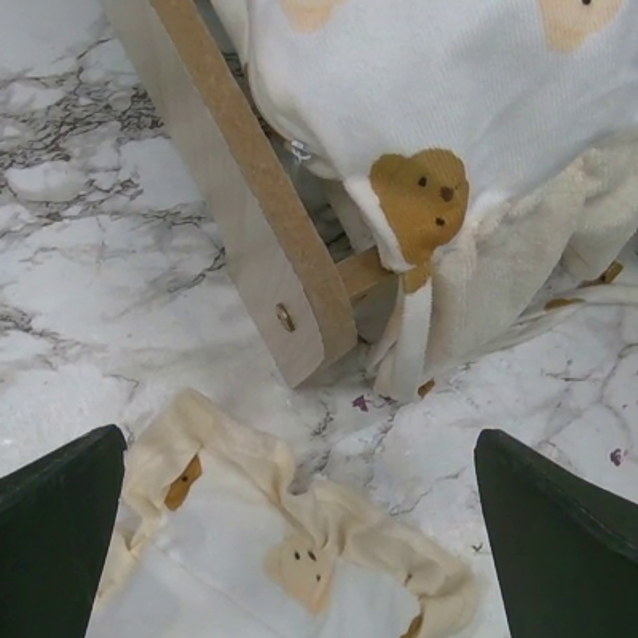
the small pillow at (x=263, y=611) left or right of hand - Left.
the small pillow at (x=263, y=611) depth value - 26 centimetres.
